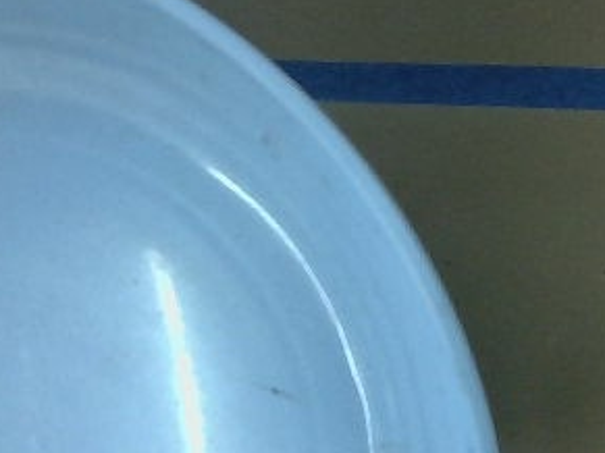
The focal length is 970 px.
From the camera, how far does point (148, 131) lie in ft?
0.62

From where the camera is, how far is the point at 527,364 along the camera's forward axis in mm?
244

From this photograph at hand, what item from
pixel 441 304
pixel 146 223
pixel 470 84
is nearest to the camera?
pixel 441 304

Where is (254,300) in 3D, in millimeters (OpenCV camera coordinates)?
(-10, 15, 201)

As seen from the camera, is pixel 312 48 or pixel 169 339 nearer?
pixel 169 339

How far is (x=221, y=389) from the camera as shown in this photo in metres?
0.21

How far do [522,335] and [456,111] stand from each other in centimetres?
6.0

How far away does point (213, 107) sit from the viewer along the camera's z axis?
0.18 meters

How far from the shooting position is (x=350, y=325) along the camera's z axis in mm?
190

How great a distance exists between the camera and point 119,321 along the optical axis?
0.21m

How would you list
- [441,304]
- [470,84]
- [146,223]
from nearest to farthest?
[441,304] → [146,223] → [470,84]

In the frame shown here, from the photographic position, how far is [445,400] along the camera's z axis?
0.17 metres

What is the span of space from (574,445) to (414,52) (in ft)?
0.36

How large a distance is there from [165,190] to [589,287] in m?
0.11

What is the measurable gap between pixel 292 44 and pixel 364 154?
3.2 centimetres

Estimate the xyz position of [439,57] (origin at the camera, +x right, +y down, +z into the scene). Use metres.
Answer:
(0.032, -0.040, 0.226)

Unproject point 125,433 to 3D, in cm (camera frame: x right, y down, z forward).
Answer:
(-3.8, 4.4, 21.6)

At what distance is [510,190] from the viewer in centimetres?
23.1

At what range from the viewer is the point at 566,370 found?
0.24m

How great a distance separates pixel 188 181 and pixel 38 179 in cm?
3.1

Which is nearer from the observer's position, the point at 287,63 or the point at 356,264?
the point at 356,264

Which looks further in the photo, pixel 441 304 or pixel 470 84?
pixel 470 84

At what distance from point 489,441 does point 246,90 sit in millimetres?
73
